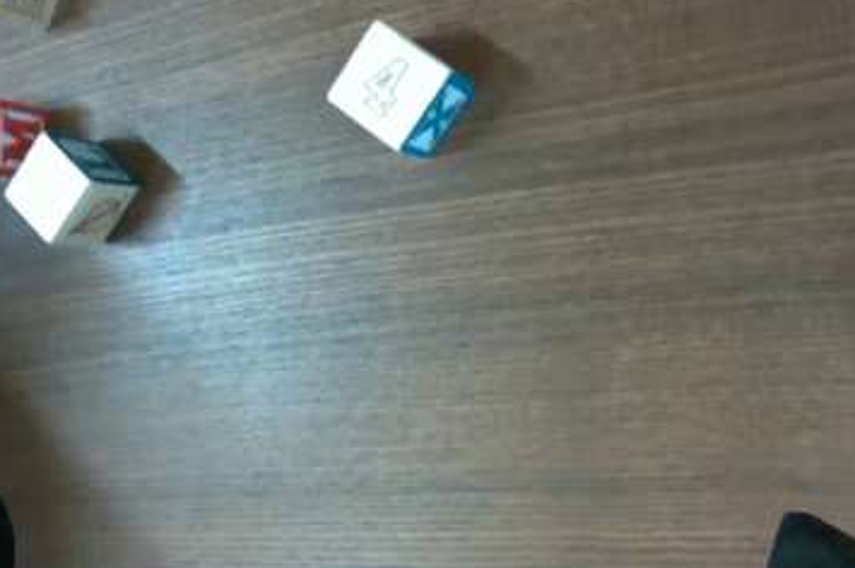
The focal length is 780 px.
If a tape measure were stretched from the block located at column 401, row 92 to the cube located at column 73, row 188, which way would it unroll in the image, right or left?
Left.
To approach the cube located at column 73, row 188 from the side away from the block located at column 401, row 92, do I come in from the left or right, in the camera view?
Left.
